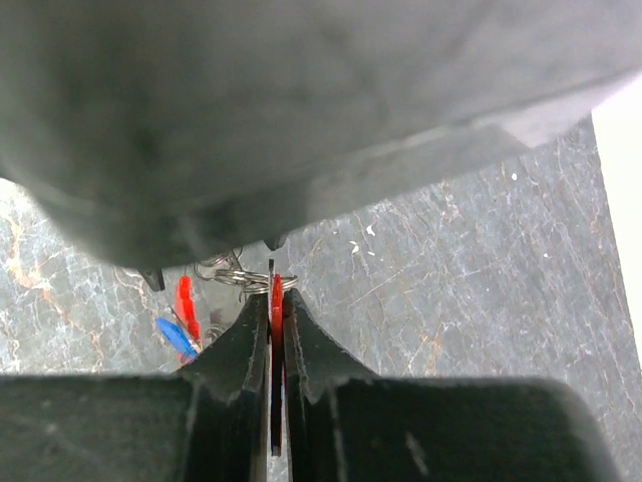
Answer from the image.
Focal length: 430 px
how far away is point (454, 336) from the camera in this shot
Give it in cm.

45.9 cm

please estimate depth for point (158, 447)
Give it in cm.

2.9 cm

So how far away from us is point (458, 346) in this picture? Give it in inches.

18.1 in

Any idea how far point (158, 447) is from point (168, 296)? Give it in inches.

13.2 in

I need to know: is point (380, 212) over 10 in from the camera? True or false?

True

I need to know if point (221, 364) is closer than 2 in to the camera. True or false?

False

